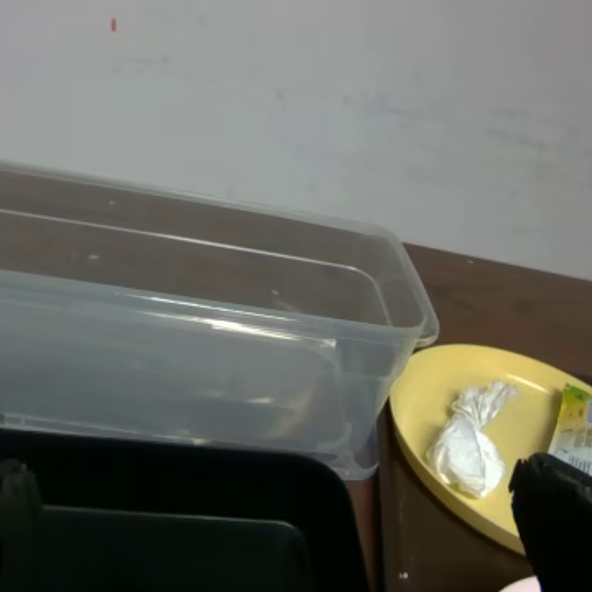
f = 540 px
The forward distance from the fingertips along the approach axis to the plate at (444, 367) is 0.26m.
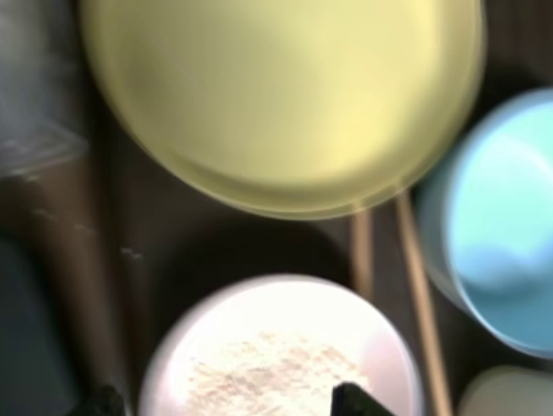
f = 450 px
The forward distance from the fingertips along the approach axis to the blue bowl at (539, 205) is 0.16m.
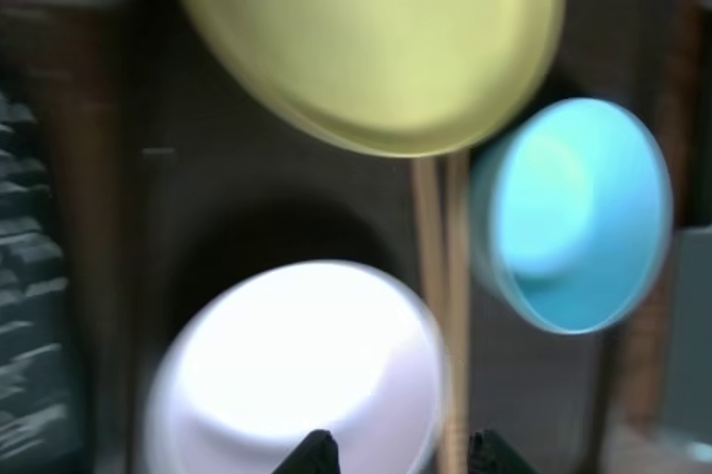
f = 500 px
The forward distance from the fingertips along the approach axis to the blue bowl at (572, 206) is 0.22m.
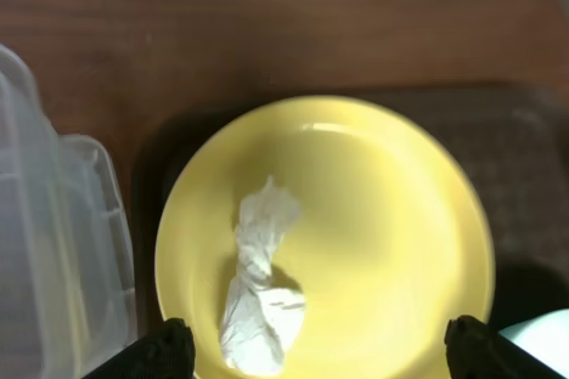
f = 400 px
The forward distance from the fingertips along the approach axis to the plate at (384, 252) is 0.13m.
